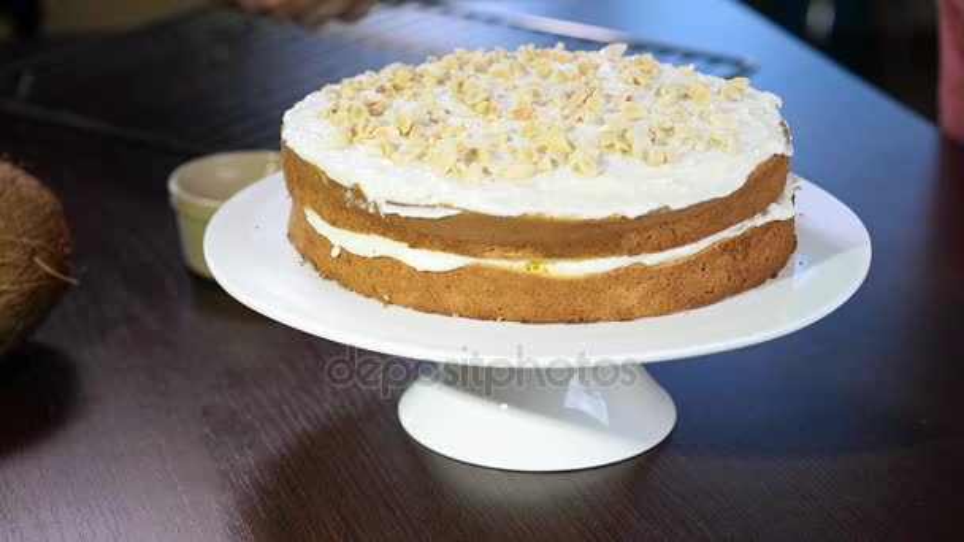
What's the physical length of the layered cake?
Options: 77 mm | 130 mm | 220 mm | 46 mm
220 mm
What is the true 3D distance from the small bowl @ x=211, y=194 to the layered cake @ x=539, y=187?
Options: 344 mm | 229 mm
344 mm
How far away from the viewer does the small bowl @ x=211, y=194 sit?
Options: 657 mm | 1978 mm | 1140 mm | 379 mm
1140 mm
What is the depth value of the layered cake?
Options: 330 mm | 528 mm | 1356 mm | 846 mm
846 mm
